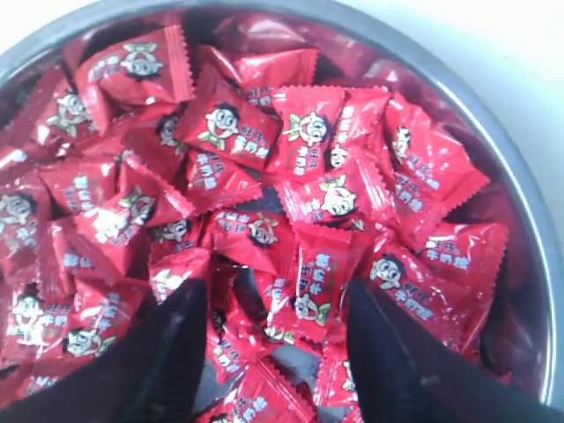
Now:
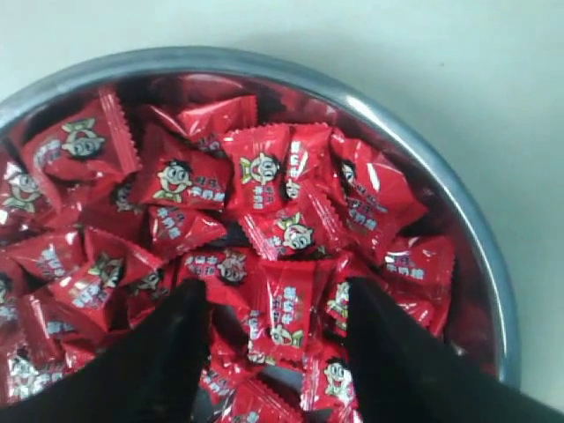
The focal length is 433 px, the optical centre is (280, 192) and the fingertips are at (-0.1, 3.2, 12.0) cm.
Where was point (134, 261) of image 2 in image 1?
[165, 203]
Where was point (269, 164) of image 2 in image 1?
[319, 124]
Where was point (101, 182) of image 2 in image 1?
[150, 110]
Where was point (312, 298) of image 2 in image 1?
[345, 271]
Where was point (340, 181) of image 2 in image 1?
[389, 154]
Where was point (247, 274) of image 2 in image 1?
[277, 240]
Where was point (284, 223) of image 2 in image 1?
[326, 185]
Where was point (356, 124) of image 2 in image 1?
[419, 90]
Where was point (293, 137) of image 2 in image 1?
[347, 102]
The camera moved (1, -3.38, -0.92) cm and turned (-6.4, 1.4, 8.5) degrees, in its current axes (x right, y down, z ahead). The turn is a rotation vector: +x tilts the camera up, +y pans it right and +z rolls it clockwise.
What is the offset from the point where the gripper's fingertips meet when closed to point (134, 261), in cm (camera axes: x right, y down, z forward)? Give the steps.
In image 1: (165, 203)
Lens distortion: small
With the camera's turn undone = (165, 203) rotated by (6.4, -1.4, -8.5) degrees = (153, 172)
Shift in y = 172 - 261 = -89 px
Pixels from centre = 172 - 192 = -20 px
Depth = (focal length * move down - pixels from centre * move ahead) / shift = (433 * (-3.38) - (-20) * (-0.92)) / (-89) = (-1463.54 - 18.4) / (-89) = -1481.94 / (-89) = 16.7 cm
Right of the camera = (x - centre x) * depth / focal length = (134 - 280) * 16.7 / 433 = -5.6 cm
Down from the camera = (y - centre y) * depth / focal length = (261 - 192) * 16.7 / 433 = 2.7 cm
From the fingertips = (right, down, depth) - fingertips = (-5.6, 2.7, 16.7) - (-0.1, 3.2, 12.0) = (-5.5, -0.5, 4.7) cm
If I closed now, would that point be between the fingertips? no
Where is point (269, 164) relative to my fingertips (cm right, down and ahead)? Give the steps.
In image 1: (319, 124)
Lens distortion: small
With the camera's turn undone = (319, 124) rotated by (6.4, -1.4, -8.5) degrees = (295, 69)
Shift in y = 69 - 164 = -95 px
Pixels from centre = 69 - 192 = -123 px
Depth = (focal length * move down - pixels from centre * move ahead) / shift = (433 * (-3.38) - (-123) * (-0.92)) / (-95) = (-1463.54 - 113.16) / (-95) = -1576.7 / (-95) = 16.6 cm
Right of the camera = (x - centre x) * depth / focal length = (269 - 280) * 16.6 / 433 = -0.4 cm
Down from the camera = (y - centre y) * depth / focal length = (164 - 192) * 16.6 / 433 = -1.1 cm
From the fingertips = (right, down, depth) - fingertips = (-0.4, -1.1, 16.6) - (-0.1, 3.2, 12.0) = (-0.3, -4.3, 4.6) cm
If I closed now, would that point be between the fingertips? no
